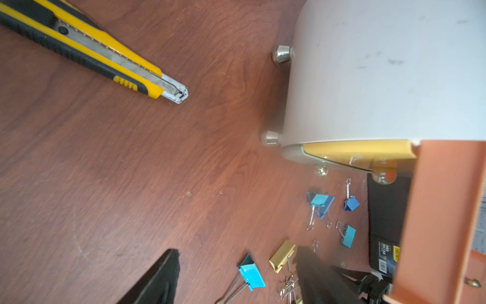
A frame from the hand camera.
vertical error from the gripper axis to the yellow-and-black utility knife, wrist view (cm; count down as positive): -11.4
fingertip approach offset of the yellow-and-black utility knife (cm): 8.9
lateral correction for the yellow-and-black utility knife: left
